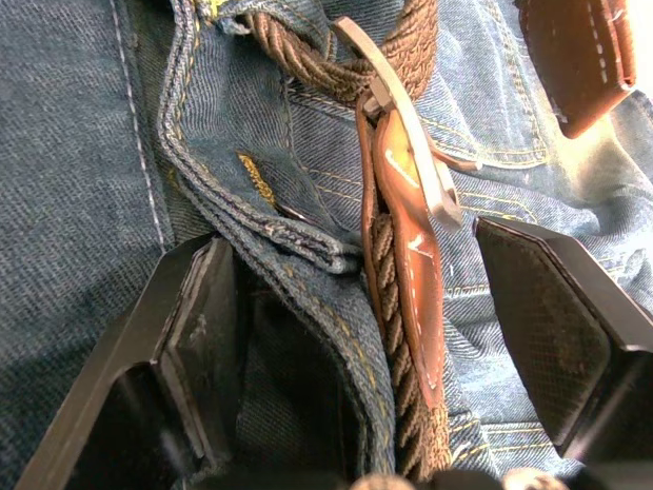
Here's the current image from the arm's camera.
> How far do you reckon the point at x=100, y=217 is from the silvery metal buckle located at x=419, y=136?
6.7 centimetres
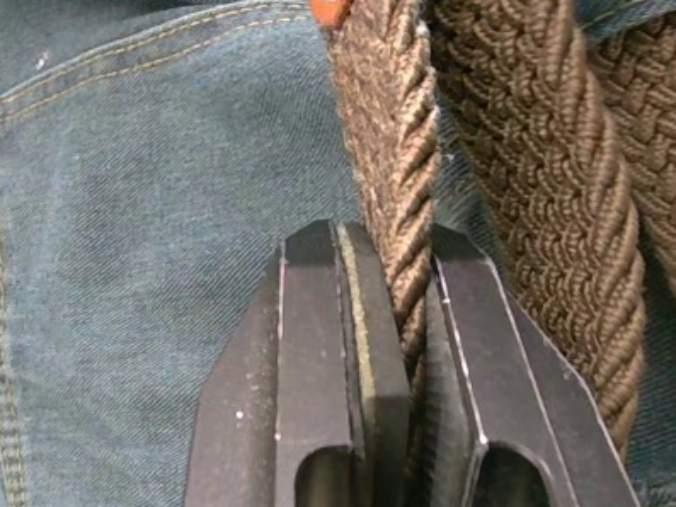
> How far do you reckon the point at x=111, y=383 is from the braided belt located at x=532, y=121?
12.4 centimetres
